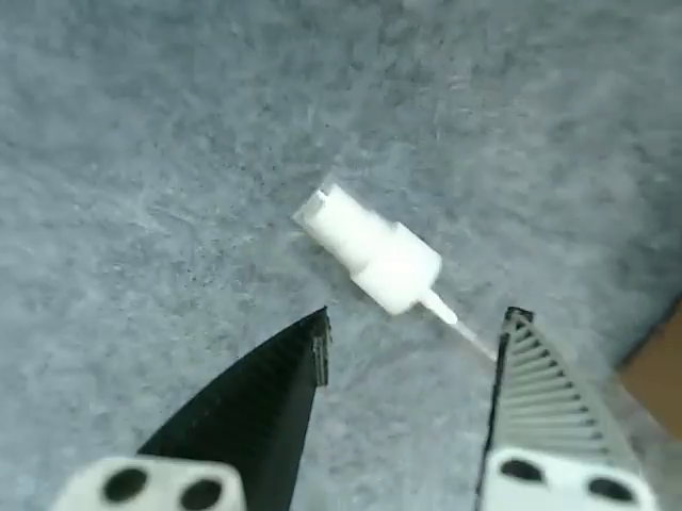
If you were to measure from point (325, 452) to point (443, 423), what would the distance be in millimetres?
44

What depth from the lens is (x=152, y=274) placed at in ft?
0.50

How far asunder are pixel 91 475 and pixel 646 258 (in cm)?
15.7

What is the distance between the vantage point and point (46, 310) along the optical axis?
6.17 inches

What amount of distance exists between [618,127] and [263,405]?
0.406 ft

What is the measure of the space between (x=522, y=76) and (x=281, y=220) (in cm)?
8.0

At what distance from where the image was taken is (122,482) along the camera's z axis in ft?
0.24

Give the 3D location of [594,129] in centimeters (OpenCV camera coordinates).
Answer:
(7.3, -3.6, 13.9)

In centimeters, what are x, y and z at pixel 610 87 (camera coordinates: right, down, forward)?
(7.6, -4.7, 13.6)

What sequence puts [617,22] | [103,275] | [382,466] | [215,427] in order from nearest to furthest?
1. [215,427]
2. [617,22]
3. [103,275]
4. [382,466]

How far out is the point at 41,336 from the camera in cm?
16.0

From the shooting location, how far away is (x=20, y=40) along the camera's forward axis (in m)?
0.13

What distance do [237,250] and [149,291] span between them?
3.2cm

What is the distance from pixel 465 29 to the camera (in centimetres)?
13.1

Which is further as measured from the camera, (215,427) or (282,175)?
(282,175)

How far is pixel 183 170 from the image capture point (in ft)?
0.47

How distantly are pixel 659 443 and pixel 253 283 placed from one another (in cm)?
15.5

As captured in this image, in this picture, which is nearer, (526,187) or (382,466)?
(526,187)

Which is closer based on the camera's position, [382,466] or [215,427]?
[215,427]

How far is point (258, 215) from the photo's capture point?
14.6 centimetres

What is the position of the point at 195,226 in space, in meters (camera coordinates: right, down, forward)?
(-0.044, -0.008, 0.148)

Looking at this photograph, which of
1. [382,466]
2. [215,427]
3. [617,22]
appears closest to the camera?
[215,427]

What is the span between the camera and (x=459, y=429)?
6.72 inches
